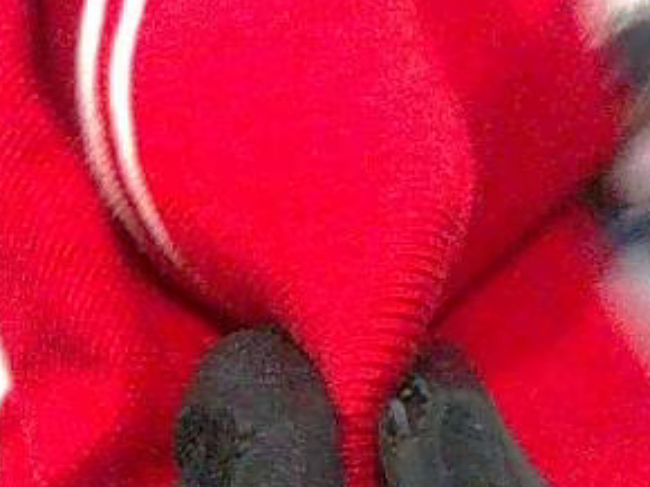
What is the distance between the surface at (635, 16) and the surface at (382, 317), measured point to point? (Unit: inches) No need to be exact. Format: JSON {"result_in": 3}
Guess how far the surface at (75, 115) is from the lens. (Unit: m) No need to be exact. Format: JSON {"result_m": 0.11}
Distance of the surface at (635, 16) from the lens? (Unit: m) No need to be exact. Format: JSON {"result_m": 0.14}
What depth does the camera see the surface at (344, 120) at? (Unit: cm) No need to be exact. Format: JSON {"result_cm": 10}
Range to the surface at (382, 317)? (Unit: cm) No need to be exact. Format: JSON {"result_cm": 8}
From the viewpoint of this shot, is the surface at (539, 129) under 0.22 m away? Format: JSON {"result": true}
